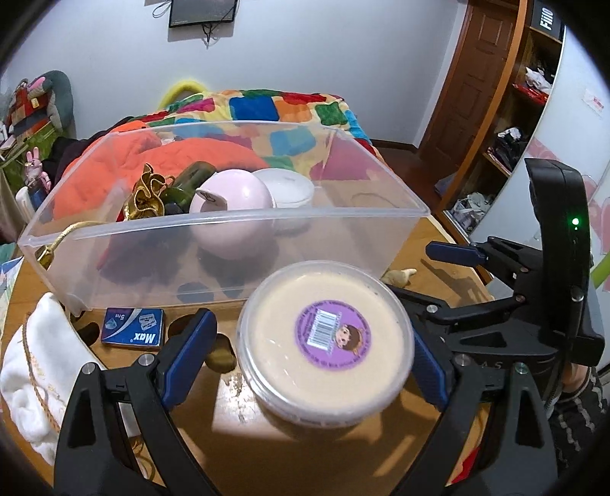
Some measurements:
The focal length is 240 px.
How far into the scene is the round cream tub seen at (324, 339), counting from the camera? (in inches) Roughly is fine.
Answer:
3 inches
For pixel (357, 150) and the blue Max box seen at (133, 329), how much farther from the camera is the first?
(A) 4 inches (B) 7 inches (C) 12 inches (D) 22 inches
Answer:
A
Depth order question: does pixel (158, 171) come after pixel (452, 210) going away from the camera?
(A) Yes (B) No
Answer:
B
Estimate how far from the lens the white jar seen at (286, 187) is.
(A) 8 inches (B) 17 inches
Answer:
A
